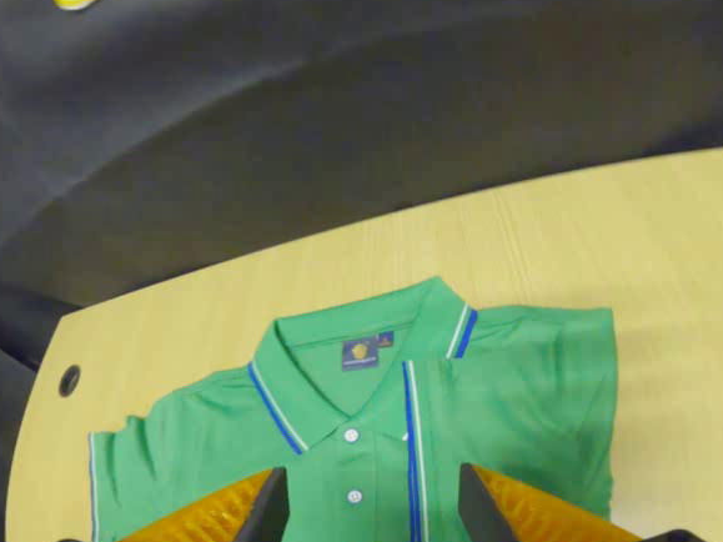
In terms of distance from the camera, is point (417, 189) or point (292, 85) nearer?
point (292, 85)

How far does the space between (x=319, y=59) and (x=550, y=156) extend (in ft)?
0.712

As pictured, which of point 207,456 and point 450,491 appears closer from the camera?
point 450,491

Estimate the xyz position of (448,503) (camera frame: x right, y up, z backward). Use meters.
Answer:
(0.048, -0.143, -0.180)

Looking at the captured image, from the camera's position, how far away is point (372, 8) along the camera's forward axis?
21.3cm

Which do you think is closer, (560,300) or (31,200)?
(560,300)

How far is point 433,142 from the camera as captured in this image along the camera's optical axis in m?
0.314

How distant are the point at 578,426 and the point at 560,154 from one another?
0.856 feet

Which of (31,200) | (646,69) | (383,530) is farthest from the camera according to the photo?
(31,200)

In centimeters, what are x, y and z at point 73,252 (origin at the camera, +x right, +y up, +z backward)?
(-36.2, 3.4, -40.8)

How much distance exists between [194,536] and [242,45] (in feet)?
1.017

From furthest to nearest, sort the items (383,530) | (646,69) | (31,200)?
(31,200) → (646,69) → (383,530)

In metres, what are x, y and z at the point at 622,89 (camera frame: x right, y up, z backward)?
(0.213, 0.176, -0.246)

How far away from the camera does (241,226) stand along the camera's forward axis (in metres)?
0.397

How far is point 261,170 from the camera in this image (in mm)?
336

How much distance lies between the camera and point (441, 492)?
0.187 meters

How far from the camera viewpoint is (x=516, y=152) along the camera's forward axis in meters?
0.318

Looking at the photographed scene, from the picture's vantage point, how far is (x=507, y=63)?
0.800 ft

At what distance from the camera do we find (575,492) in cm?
16.1

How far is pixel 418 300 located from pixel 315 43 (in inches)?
8.85

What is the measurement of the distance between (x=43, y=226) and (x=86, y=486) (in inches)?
13.17

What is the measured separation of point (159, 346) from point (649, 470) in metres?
0.443

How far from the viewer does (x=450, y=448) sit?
205 mm
